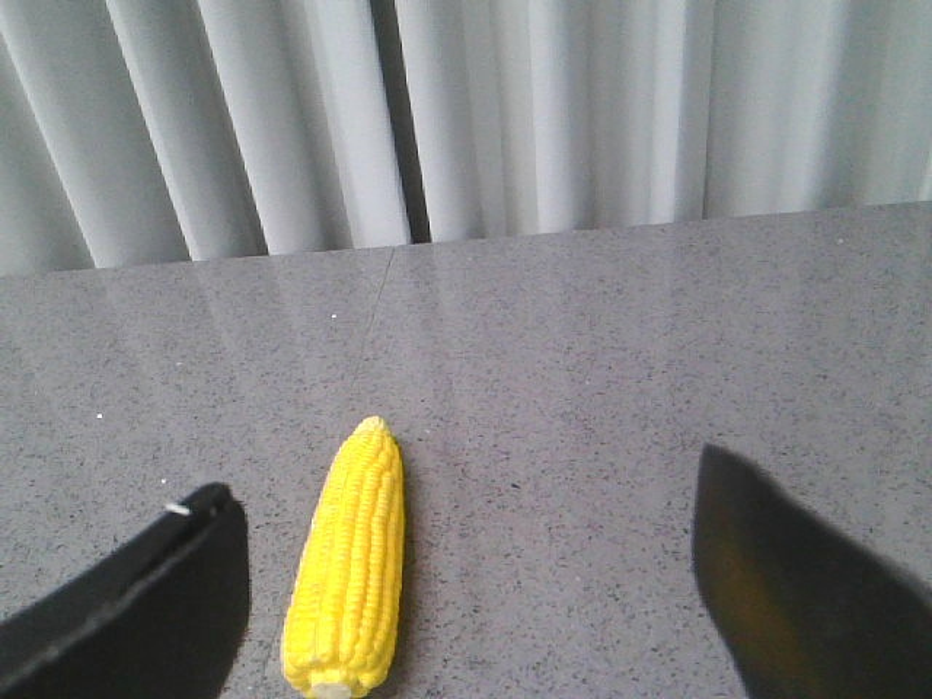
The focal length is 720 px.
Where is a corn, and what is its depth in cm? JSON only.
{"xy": [341, 619], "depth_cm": 31.7}
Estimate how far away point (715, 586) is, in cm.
11.0
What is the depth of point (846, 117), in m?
0.677
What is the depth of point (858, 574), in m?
0.080
